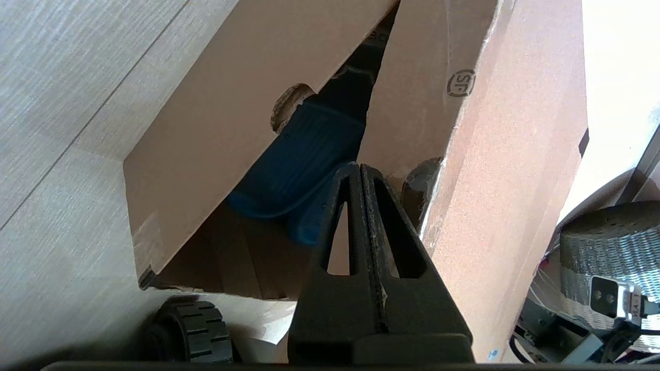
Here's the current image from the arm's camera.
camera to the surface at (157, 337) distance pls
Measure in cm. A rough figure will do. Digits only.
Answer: 42
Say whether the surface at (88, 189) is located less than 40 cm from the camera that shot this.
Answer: Yes.
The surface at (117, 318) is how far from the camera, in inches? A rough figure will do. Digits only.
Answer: 16
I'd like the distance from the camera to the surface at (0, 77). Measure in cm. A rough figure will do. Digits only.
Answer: 19
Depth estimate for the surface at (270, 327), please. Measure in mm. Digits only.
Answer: 638
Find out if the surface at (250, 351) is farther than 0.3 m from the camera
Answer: Yes.
